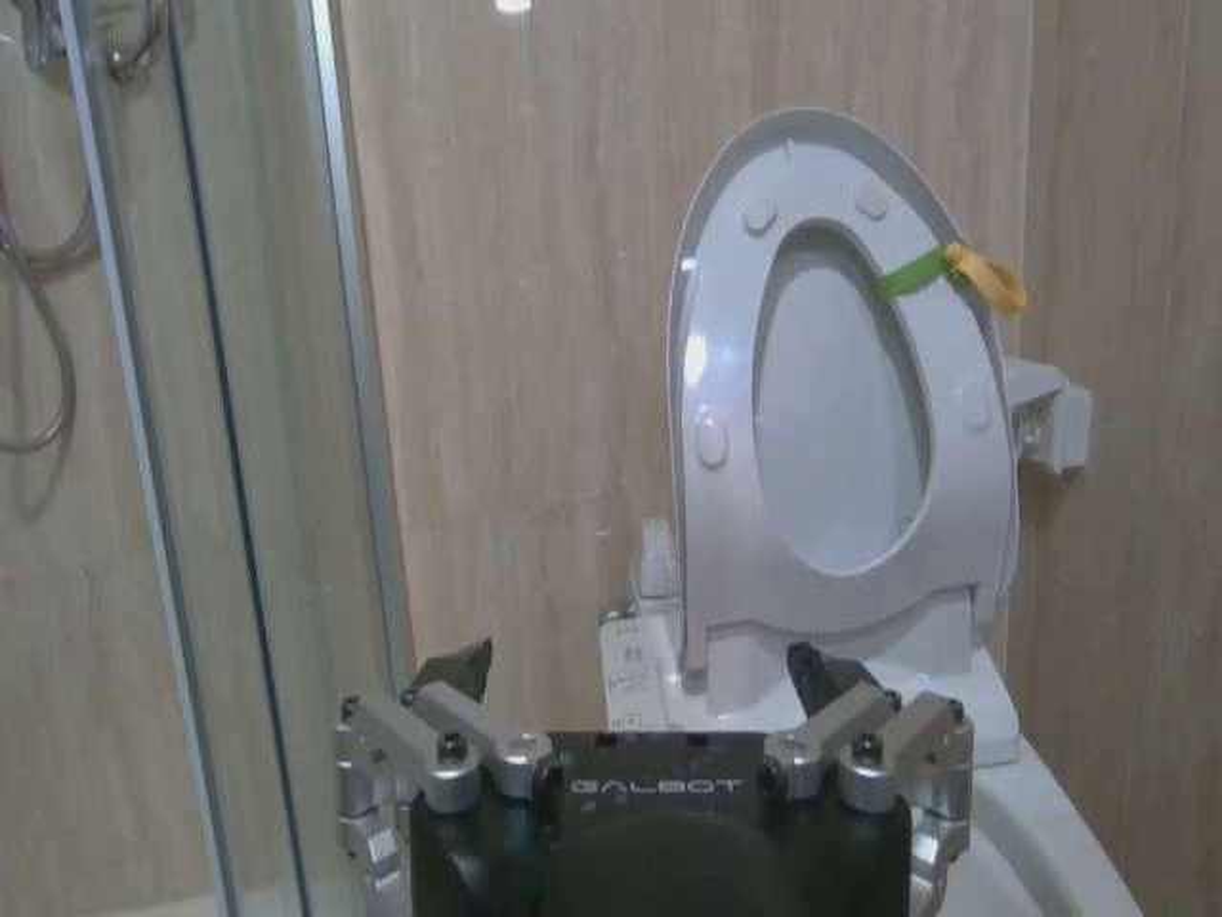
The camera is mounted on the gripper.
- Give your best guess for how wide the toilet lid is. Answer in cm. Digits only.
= 37.1
